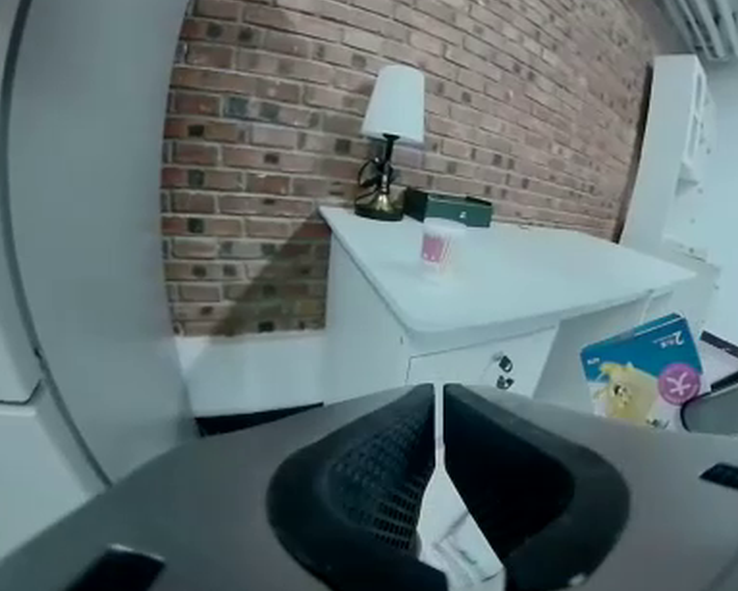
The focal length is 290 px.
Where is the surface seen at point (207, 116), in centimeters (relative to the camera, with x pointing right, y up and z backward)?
(-43.7, 42.9, -63.7)

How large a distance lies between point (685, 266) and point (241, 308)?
7.226ft

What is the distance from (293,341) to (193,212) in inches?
19.26

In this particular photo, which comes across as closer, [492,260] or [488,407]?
[488,407]

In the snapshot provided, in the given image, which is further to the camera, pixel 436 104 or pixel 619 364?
pixel 436 104

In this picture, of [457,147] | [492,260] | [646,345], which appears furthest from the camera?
[457,147]

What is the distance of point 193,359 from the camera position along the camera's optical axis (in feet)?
2.899

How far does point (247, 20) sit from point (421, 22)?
51.4 cm

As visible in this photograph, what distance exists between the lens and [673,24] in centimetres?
84.7

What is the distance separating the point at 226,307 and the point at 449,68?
3.412 ft

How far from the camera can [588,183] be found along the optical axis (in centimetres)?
120.0

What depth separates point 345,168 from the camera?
809mm

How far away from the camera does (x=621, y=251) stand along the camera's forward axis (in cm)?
88.7

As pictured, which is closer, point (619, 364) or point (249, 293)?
point (619, 364)

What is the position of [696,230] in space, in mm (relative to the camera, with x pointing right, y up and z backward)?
(2866, 464, -1491)

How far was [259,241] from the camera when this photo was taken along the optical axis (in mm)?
827

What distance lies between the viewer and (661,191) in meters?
1.110

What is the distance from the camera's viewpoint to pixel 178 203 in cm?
71.1

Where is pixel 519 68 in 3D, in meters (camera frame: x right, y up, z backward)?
(0.547, 0.884, -0.800)

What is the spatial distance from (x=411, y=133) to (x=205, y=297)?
74.2cm

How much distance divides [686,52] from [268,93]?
3.598 metres

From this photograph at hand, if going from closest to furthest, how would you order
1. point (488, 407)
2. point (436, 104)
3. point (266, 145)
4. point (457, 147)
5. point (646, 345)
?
point (488, 407), point (646, 345), point (266, 145), point (436, 104), point (457, 147)

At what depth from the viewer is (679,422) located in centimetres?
12.6
